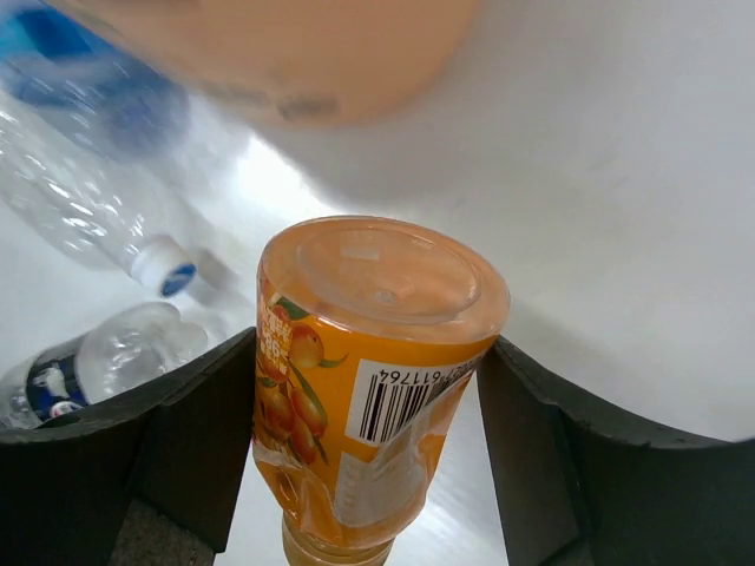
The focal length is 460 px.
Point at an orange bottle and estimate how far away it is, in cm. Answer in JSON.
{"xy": [368, 354], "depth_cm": 10.0}
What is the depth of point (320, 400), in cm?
10.7
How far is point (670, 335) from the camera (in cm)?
24.8
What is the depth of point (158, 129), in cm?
29.2
